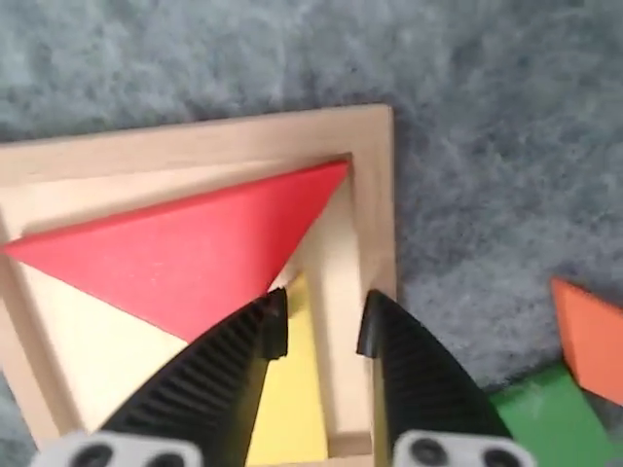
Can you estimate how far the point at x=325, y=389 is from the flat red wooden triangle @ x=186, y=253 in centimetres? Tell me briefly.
About 6.6 centimeters.
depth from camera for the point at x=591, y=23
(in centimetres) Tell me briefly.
Approximately 10.2 centimeters.
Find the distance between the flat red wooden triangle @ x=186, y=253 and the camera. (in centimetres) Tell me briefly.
Estimated at 12.2 centimeters.
